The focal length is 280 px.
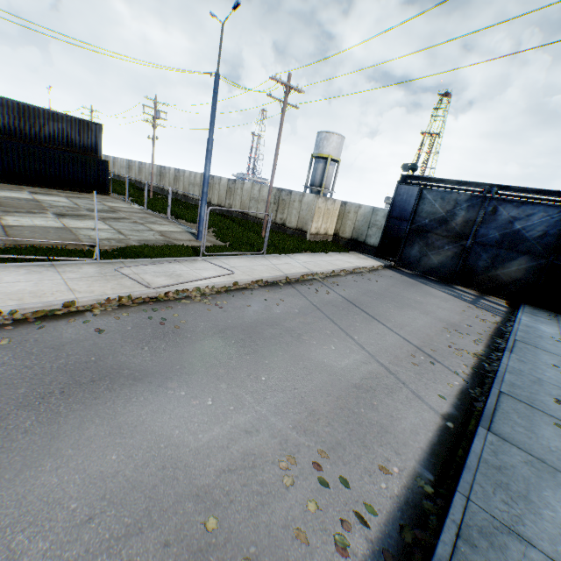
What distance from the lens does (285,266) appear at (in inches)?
524

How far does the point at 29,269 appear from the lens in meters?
7.62

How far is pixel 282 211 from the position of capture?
76.3 feet

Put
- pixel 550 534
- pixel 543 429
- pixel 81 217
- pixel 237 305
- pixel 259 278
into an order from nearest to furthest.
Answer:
1. pixel 550 534
2. pixel 543 429
3. pixel 237 305
4. pixel 259 278
5. pixel 81 217

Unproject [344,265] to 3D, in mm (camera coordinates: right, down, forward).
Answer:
(3768, -897, 16406)

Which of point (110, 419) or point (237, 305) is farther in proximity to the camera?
point (237, 305)

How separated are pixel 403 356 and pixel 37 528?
739 centimetres

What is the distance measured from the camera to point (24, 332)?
539 centimetres

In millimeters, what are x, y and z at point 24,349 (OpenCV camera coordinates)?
(-4523, 1218, 4965)

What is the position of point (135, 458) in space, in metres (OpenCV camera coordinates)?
(-1.82, 2.22, 3.52)

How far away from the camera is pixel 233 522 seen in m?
3.05

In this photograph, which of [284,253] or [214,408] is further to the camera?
[284,253]

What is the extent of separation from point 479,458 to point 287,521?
10.5 ft

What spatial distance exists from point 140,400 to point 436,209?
20.0 m

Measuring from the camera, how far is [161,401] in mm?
4457

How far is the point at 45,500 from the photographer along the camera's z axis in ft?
9.55

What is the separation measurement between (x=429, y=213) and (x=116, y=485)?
821 inches

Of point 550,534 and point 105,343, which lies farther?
point 105,343

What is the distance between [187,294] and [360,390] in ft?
18.4

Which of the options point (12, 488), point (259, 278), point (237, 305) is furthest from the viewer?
point (259, 278)

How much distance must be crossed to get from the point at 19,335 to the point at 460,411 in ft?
28.7

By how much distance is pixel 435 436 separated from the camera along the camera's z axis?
489 cm

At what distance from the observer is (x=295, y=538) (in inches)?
119
